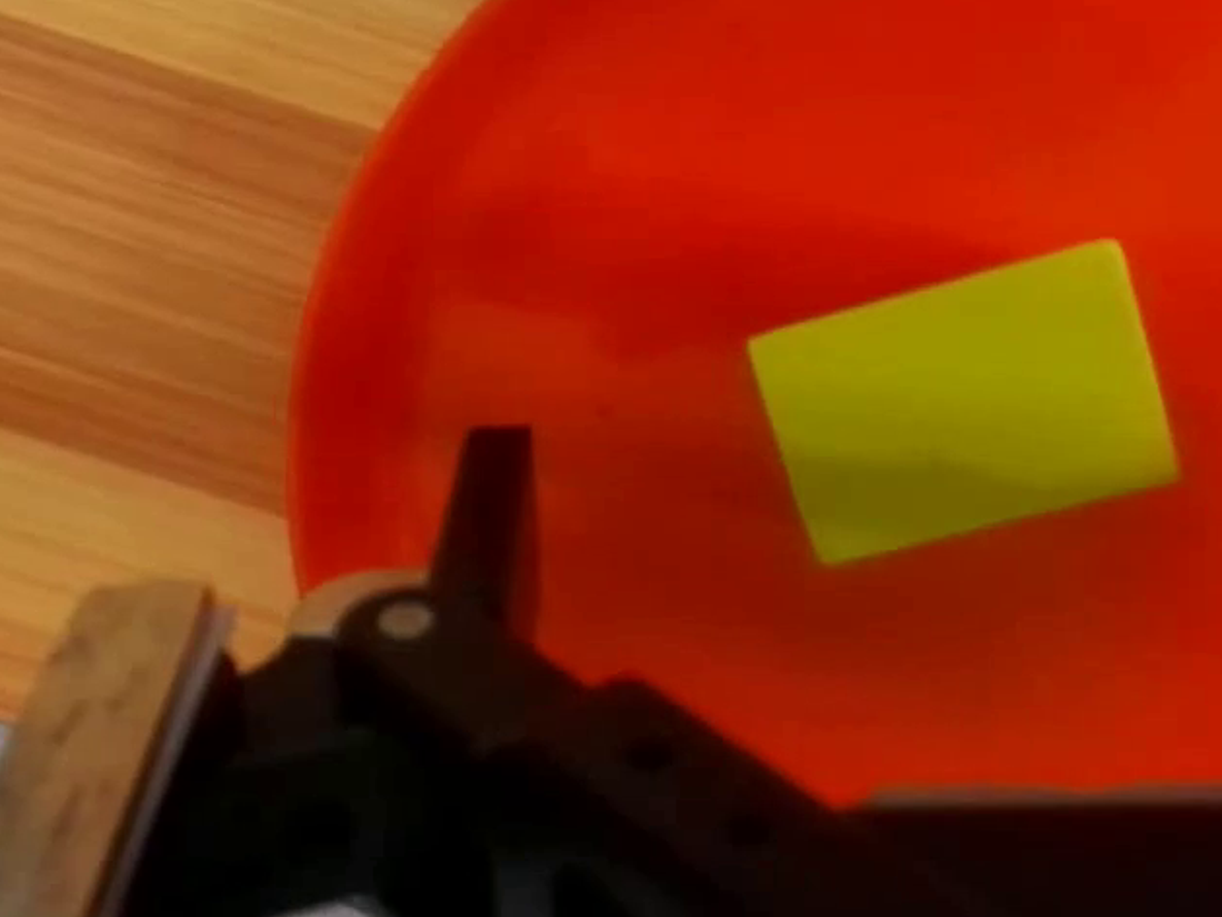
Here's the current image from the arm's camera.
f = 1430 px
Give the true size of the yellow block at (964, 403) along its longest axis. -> Measured along its longest side, the yellow block at (964, 403) is about 5.0 centimeters.
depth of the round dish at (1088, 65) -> From the lens, the round dish at (1088, 65) is about 18.7 centimeters away.
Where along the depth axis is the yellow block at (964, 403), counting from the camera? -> The range from the camera to the yellow block at (964, 403) is 18.6 centimeters.
